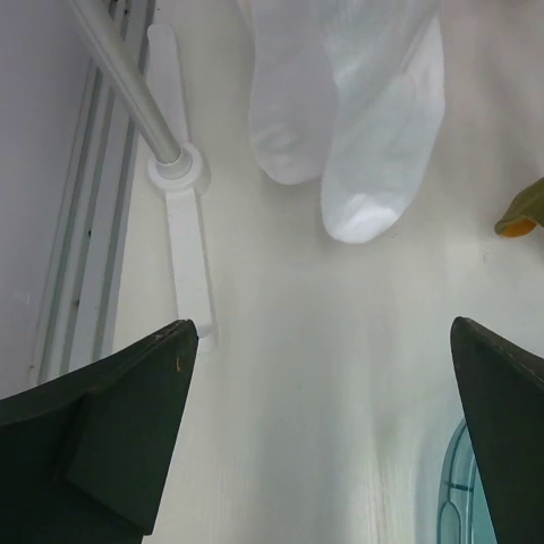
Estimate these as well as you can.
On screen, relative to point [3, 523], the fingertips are higher.
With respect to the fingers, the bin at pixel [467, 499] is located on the right.
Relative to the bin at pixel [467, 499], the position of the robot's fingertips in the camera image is higher.
